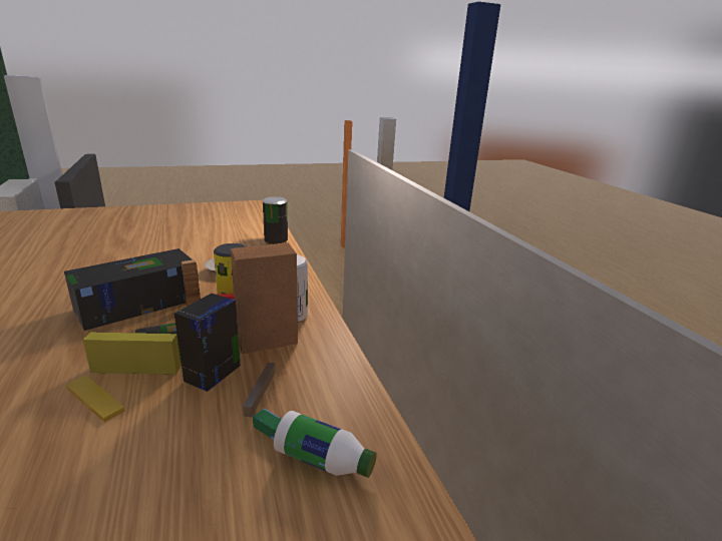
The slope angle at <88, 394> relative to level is 0 deg.
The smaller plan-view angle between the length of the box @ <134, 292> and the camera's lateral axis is 40 deg.
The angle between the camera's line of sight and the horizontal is 24 deg.
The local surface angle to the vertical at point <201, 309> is 90 deg.
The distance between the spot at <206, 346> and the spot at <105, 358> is 18 cm.
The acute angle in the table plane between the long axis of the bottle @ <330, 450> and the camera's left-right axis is 24 deg.
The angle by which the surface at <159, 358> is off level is 90 deg.
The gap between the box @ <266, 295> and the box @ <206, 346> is 3 cm.
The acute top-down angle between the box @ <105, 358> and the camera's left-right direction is 2 deg.
